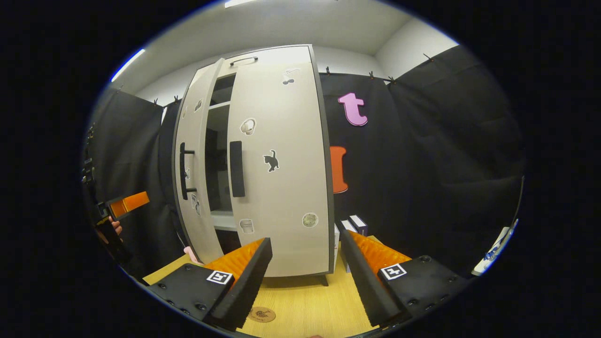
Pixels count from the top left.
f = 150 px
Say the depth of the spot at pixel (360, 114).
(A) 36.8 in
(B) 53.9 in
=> (A)
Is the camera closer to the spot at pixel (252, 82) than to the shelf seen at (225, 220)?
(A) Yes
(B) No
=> (A)
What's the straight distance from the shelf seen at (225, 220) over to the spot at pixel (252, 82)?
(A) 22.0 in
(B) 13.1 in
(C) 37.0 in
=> (A)
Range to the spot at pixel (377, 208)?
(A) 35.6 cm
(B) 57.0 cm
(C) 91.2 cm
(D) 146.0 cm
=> (C)
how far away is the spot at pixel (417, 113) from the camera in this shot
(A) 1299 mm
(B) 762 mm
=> (B)
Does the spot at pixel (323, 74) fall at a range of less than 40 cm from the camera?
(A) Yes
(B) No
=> (B)
